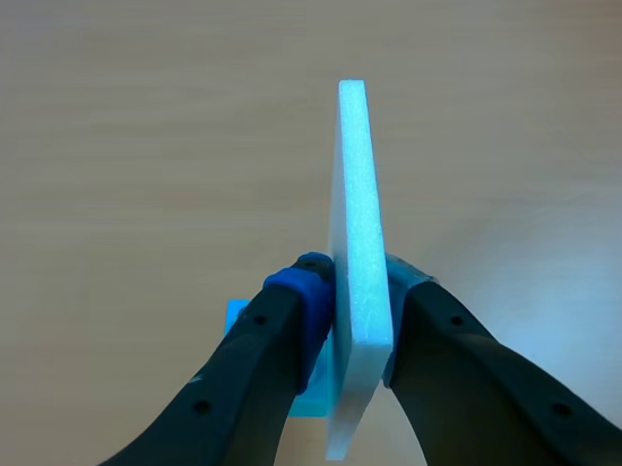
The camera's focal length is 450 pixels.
Q: Please report the distance between the lens and the spot at (584,286).
A: Roughly 0.196 m from the viewpoint.
Q: Between the spot at (60,382) and the spot at (191,35), how far is it?
A: 0.268 m or so.
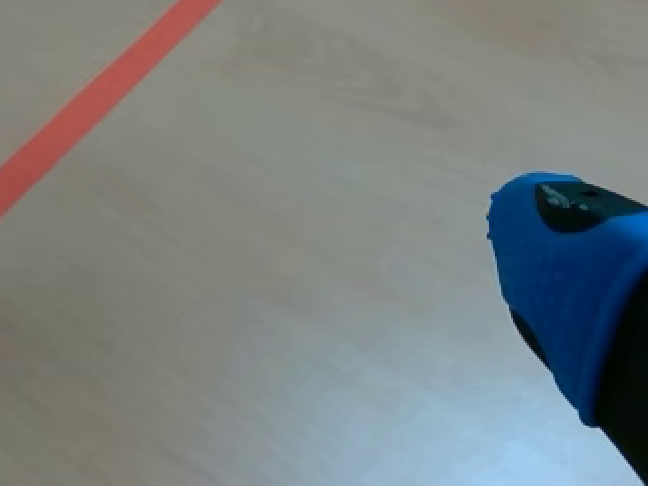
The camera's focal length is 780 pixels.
Q: Please report the distance between the lens and the spot at (502,358).
A: Roughly 0.347 m from the viewpoint.
Q: Between the spot at (6,332) and the spot at (502,358), how far is it?
A: 0.210 m or so.
